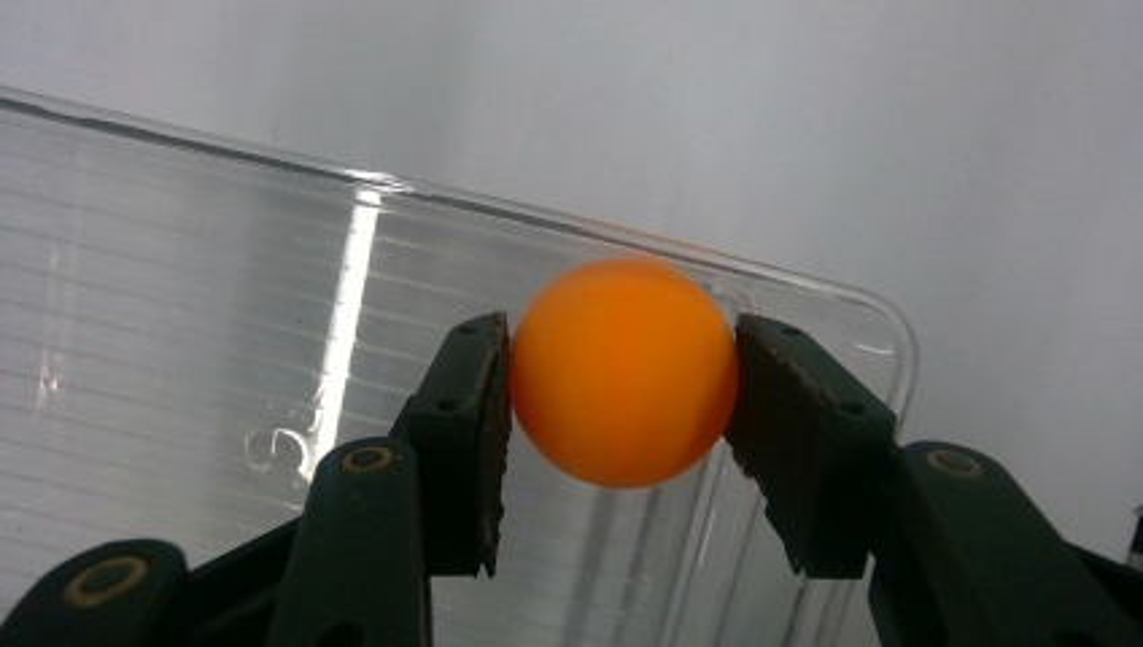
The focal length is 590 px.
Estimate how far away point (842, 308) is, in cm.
17.3
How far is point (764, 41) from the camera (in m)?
0.163
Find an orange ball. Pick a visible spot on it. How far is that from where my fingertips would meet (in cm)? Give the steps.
Where the fingertips would meet: at (621, 362), depth: about 11.4 cm
Orange ball: at (624, 359), depth: about 8.1 cm
Ahead = object depth - fingertip depth = 8.1 - 11.4 = -3.3 cm
Right of the fingertips: about -0.2 cm
Down from the fingertips: about -0.2 cm
Total distance = sqrt(ahead^2 + right^2 + down^2) = sqrt((-3.3)^2 + (-0.2)^2 + (-0.2)^2) = 3.3 cm
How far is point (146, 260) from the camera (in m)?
0.175
